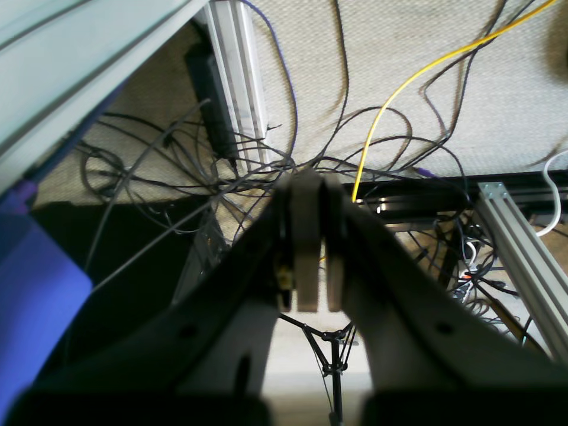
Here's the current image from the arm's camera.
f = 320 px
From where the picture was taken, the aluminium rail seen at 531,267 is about 54.2 centimeters away.
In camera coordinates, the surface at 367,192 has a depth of 76.5 centimeters.
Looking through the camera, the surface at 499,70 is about 58.3 centimeters away.
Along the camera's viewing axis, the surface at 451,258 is 82.6 centimeters out.
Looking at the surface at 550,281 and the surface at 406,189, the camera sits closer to the surface at 550,281.
